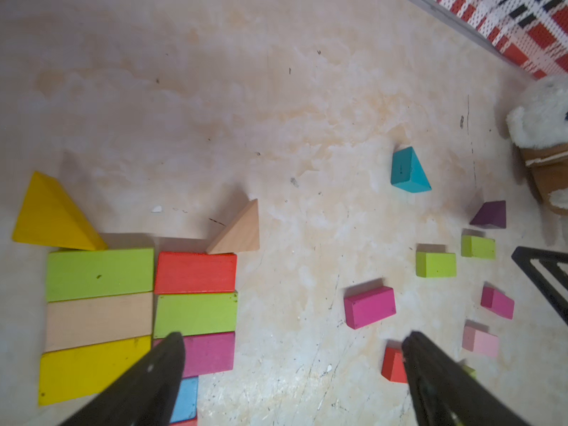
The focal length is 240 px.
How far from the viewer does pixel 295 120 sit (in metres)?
0.254

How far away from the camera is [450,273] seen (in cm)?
31.0

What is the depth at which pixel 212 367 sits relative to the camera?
19.5 centimetres

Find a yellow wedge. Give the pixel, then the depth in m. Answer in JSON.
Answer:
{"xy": [48, 218], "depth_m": 0.152}

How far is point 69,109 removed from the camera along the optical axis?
0.183 m

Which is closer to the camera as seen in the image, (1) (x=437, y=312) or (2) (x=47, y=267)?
(2) (x=47, y=267)

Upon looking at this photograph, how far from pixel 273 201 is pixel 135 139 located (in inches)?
4.93

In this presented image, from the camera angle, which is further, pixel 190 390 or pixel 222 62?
pixel 222 62

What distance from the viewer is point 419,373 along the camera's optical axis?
0.083 metres

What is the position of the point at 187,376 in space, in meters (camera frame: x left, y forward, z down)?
(0.073, 0.188, 0.118)

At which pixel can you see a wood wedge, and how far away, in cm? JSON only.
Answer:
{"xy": [240, 231], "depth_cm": 19.5}

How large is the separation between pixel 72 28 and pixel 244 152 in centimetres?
15.1

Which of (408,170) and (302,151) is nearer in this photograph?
(302,151)

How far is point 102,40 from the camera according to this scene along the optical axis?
0.193m

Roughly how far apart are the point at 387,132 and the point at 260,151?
0.175 m

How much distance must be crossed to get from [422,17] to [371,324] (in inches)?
16.34

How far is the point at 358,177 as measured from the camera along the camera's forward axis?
281 millimetres

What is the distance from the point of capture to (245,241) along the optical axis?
19.6cm

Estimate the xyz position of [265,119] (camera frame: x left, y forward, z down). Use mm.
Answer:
(18, 241, -88)
